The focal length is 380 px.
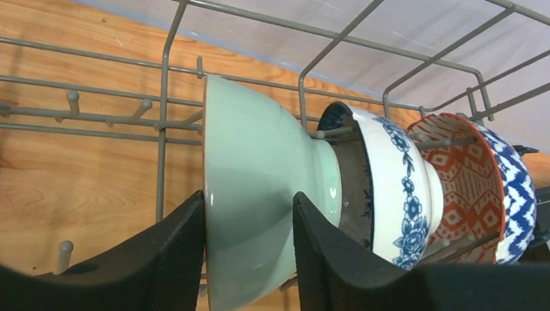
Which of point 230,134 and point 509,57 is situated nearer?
point 230,134

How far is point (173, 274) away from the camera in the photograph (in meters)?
0.092

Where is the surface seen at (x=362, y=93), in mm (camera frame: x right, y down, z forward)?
(90, -65, 389)

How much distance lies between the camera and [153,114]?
28.5cm

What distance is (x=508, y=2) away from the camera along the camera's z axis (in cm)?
25.4

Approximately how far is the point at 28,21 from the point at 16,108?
7.2 cm

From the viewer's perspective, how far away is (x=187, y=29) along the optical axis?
0.316 metres

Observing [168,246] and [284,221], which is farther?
[284,221]

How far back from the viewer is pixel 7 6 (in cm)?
26.3

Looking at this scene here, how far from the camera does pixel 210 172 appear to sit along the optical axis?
137 mm

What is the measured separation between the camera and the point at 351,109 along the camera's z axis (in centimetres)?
20.8

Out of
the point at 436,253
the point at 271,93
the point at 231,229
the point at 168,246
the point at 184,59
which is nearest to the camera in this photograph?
the point at 168,246

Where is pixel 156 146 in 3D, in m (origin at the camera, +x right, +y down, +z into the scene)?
(-0.088, -0.007, 0.278)

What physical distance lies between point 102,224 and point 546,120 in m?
0.464

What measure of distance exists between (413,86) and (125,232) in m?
0.298

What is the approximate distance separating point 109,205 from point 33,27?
0.473 ft

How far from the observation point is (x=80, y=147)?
0.255m

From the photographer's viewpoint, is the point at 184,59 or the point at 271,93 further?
the point at 271,93

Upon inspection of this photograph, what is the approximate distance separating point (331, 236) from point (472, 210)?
0.156m

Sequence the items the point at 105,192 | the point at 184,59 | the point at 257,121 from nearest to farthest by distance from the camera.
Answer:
the point at 257,121 → the point at 105,192 → the point at 184,59

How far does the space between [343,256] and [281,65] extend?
0.291 m

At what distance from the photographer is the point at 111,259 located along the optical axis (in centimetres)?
8.1

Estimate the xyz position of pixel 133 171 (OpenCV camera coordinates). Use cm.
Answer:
(-10.1, 1.1, 26.5)
